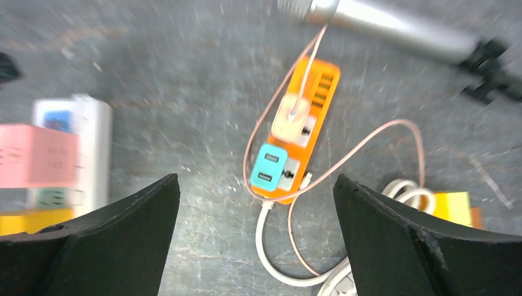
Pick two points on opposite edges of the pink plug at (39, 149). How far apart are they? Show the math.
True size ~ 5.7 cm
Endpoints: (39, 127), (39, 187)
Apparent size = 187 - 127 = 60 px
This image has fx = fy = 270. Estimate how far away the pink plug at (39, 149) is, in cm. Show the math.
Depth = focal length * true size / apparent size = 270 * 5.7 / 60 = 25.6 cm
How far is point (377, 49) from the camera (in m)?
0.320
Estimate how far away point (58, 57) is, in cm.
35.1
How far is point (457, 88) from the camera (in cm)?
30.8
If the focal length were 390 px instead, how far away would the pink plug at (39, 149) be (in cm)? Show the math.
Depth = focal length * true size / apparent size = 390 * 5.7 / 60 = 37.0 cm
